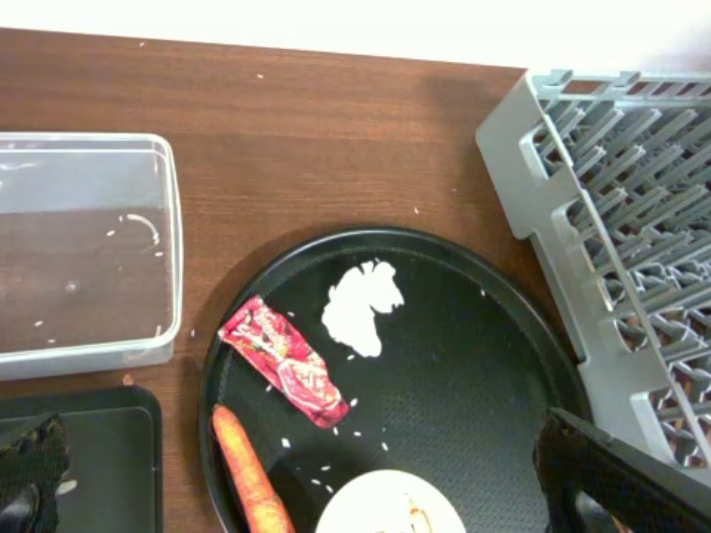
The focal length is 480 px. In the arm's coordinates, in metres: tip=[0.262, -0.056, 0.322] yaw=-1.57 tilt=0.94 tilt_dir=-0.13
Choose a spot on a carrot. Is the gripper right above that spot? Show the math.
Carrot: at (248, 474)
Spot straight below the gripper: (230, 493)
Offset right in the image ≈ 0.011 m
Offset up in the image ≈ 0.013 m
Image right, in the arm's axes = (cos(yaw), sin(yaw)) = (cos(-1.57), sin(-1.57)) = (0.001, -1.000)
Image up, in the arm's axes = (-sin(yaw), cos(yaw)) = (1.000, 0.001)
Move = offset right × image right + offset up × image up = 0.011 × (0.001, -1.000) + 0.013 × (1.000, 0.001) = (0.013, -0.011) m
Goal = tip + move = (0.262, -0.056) + (0.013, -0.011) = (0.275, -0.067) m
Length of the move = √(0.013² + (-0.011)²) = 0.017 m
Lined up (within 0.02 m)? 0.017 < 0.02, so yes
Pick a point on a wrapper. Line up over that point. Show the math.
Wrapper: at (288, 360)
Spot straight below the gripper: (230, 493)
Offset right in the image ≈ 0.041 m
Offset up in the image ≈ 0.107 m
Image right, in the arm's axes = (cos(yaw), sin(yaw)) = (cos(-1.57), sin(-1.57)) = (0.001, -1.000)
Image up, in the arm's axes = (-sin(yaw), cos(yaw)) = (1.000, 0.001)
Move = offset right × image right + offset up × image up = 0.041 × (0.001, -1.000) + 0.107 × (1.000, 0.001) = (0.107, -0.041) m
Goal = tip + move = (0.262, -0.056) + (0.107, -0.041) = (0.369, -0.097) m
Length of the move = √(0.107² + (-0.041)²) = 0.115 m
Already lined up (within 0.02 m)? 0.115 ≥ 0.02, so no
